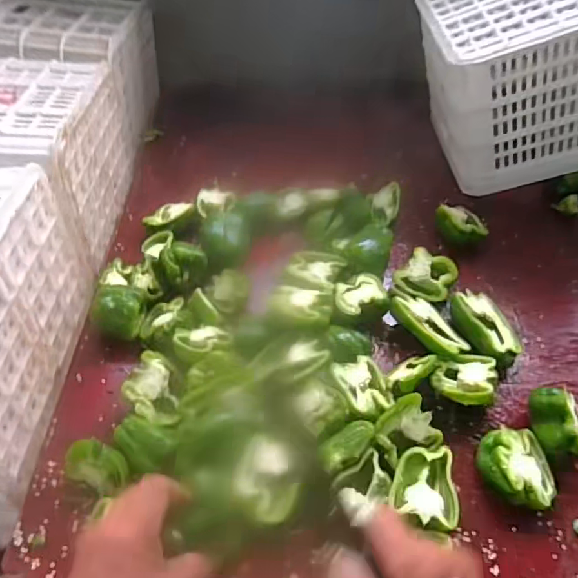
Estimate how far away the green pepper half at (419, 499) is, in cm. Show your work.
Endpoints: (444, 445), (444, 541)
Physical span ≈ 11.4 cm
Span in the image = 541 − 445 = 96 px
Focal length ≈ 500 px
Depth = focal length × physical span ÷ span in the image = 500 × 11.4 ÷ 96 = 59.4 cm
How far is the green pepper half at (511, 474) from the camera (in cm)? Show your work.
Endpoints: (517, 429), (517, 506)
Physical span ≈ 9.3 cm
Span in the image = 506 − 429 = 77 px
Depth = focal length × physical span ÷ span in the image = 500 × 9.3 ÷ 77 = 60.4 cm
